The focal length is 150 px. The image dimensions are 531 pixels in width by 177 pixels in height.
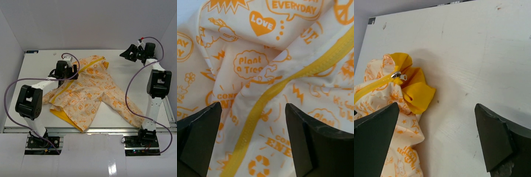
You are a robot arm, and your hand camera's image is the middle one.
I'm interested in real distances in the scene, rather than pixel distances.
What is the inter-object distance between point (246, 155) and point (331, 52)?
14.8cm

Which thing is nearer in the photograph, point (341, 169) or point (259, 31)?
point (341, 169)

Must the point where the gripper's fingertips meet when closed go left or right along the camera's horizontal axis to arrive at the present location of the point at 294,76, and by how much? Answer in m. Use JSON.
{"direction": "right", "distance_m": 0.042}

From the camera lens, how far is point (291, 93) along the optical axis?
178 millimetres

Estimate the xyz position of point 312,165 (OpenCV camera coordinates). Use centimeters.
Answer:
(2.5, 4.2, 7.8)

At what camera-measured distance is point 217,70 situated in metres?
0.17

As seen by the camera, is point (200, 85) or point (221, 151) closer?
point (221, 151)

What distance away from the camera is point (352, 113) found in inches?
7.99

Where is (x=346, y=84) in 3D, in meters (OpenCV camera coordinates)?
(0.094, -0.004, 0.172)

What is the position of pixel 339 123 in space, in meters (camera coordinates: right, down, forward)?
(0.094, 0.045, 0.189)

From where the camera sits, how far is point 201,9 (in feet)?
0.52

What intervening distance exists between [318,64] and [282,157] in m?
0.12

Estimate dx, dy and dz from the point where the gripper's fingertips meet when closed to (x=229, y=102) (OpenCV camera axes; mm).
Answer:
(-29, -2, 20)

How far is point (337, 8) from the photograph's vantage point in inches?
4.81

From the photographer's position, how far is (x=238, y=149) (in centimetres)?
17.1

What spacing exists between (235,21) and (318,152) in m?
0.14

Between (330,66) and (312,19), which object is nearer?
(330,66)

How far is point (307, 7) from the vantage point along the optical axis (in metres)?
0.16

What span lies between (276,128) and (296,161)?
0.222ft

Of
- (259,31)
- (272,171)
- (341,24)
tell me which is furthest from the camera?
(272,171)

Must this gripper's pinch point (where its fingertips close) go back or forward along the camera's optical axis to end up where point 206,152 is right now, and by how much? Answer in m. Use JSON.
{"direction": "back", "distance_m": 0.039}

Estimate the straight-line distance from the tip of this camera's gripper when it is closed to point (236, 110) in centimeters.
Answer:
1.8

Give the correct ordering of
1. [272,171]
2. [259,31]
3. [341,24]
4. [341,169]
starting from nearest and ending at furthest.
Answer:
[341,169], [341,24], [259,31], [272,171]

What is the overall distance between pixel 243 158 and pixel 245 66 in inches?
4.44

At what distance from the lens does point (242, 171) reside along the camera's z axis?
176 millimetres

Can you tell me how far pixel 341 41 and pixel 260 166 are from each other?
0.17 meters

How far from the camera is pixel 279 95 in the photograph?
6.88 inches
